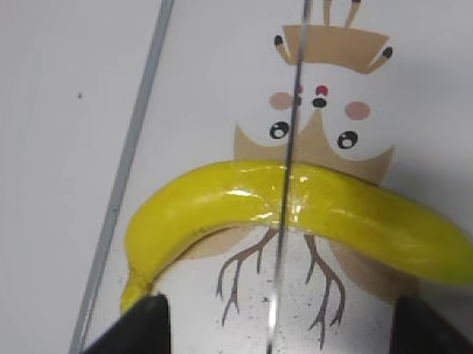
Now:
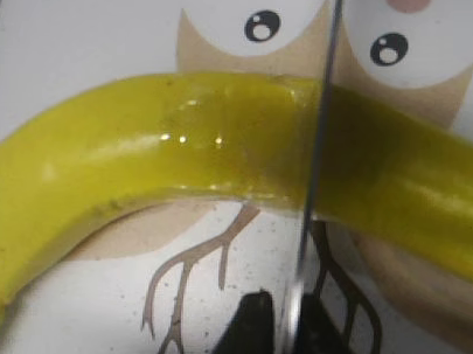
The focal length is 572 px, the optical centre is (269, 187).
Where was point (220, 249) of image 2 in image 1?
[257, 252]
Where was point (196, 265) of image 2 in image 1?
[244, 261]
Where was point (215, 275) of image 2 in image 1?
[254, 266]
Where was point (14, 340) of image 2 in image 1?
hidden
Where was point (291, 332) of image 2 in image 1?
on the gripper
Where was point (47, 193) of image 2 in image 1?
[170, 223]
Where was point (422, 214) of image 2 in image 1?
[352, 229]
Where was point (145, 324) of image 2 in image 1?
[218, 293]
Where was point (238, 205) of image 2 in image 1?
[266, 228]
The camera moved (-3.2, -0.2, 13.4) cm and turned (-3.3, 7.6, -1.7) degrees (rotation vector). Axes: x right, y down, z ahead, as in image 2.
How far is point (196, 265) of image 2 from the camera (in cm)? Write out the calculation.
Same point in image 1: (244, 261)
Lens distortion: small
With the camera's turn undone = (244, 261) rotated by (3.3, -7.6, 1.7) degrees = (166, 227)
Parallax in y = 227 - 265 = -38 px
Pixels from centre = 227 - 187 = 40 px
Depth = (focal length * move down - pixels from centre * move ahead) / parallax = (572 * (-0.2) - 40 * 13.4) / (-38) = (-114.4 - 536) / (-38) = -650.4 / (-38) = 17.1 cm
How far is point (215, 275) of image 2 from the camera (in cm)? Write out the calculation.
Same point in image 1: (254, 266)
Lens distortion: small
With the camera's turn undone = (254, 266) rotated by (3.3, -7.6, 1.7) degrees = (176, 232)
Parallax in y = 232 - 275 = -43 px
Pixels from centre = 232 - 187 = 45 px
Depth = (focal length * move down - pixels from centre * move ahead) / parallax = (572 * (-0.2) - 45 * 13.4) / (-43) = (-114.4 - 603) / (-43) = -717.4 / (-43) = 16.7 cm
